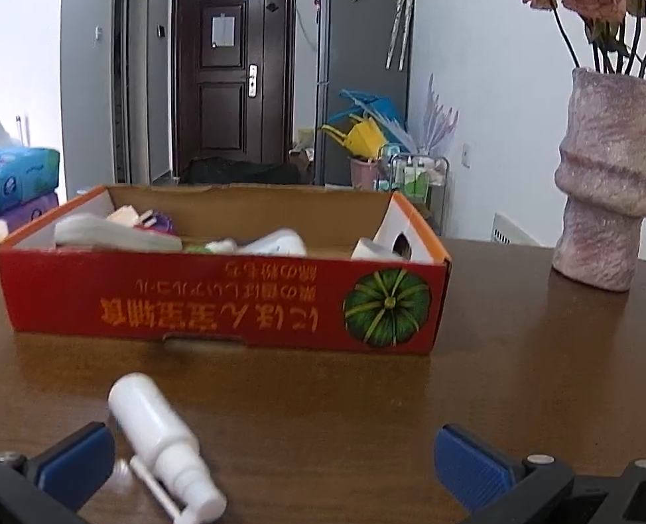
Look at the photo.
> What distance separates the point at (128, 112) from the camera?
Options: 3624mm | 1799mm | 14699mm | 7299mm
3624mm
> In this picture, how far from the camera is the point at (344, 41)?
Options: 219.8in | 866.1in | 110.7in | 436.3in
110.7in
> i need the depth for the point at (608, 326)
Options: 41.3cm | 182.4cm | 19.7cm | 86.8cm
41.3cm
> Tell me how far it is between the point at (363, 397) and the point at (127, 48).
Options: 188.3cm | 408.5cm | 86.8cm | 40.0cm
408.5cm
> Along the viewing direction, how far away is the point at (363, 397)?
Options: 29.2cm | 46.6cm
29.2cm
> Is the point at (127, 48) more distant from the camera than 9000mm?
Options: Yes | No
No
